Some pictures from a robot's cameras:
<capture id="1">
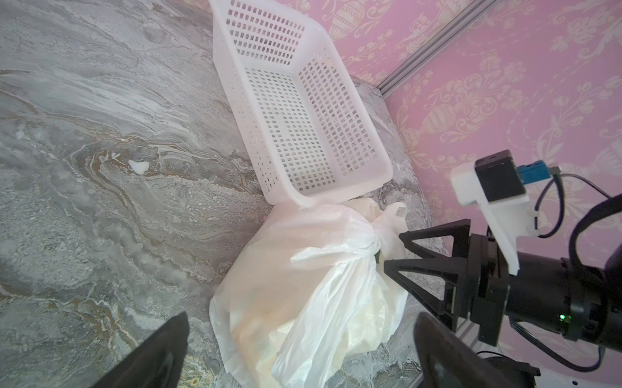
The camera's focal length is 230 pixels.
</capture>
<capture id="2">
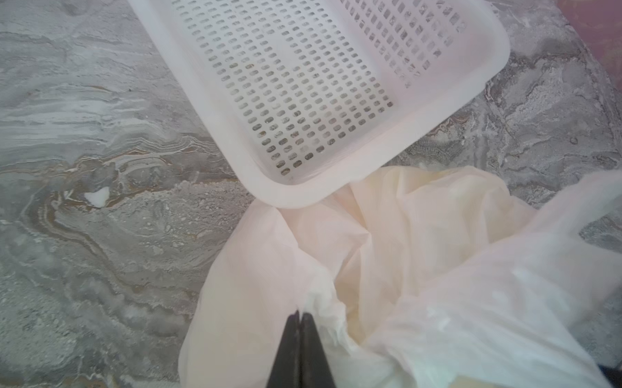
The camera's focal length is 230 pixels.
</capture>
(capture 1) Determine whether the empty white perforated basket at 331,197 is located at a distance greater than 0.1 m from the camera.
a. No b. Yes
b.

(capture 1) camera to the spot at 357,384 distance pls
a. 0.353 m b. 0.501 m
a.

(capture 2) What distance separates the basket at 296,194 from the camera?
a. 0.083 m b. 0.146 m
b.

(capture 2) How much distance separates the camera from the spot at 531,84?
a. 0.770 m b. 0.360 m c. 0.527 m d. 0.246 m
b.

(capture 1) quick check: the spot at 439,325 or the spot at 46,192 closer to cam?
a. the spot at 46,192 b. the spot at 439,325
b.

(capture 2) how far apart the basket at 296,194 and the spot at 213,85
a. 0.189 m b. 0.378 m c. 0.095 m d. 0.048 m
a.

